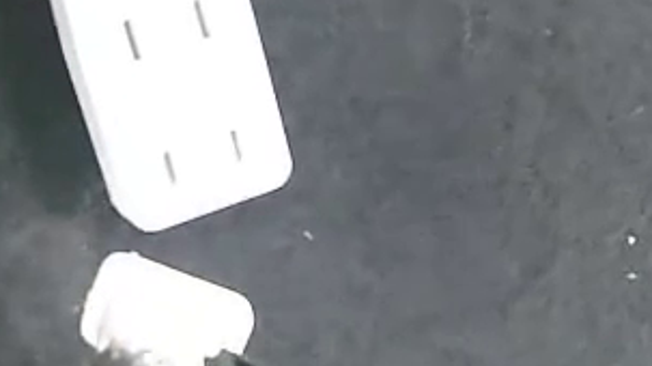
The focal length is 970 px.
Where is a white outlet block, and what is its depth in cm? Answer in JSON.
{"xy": [164, 74], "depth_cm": 15.3}
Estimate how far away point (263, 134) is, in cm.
15.8
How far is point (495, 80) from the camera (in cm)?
19.5
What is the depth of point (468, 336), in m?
0.211
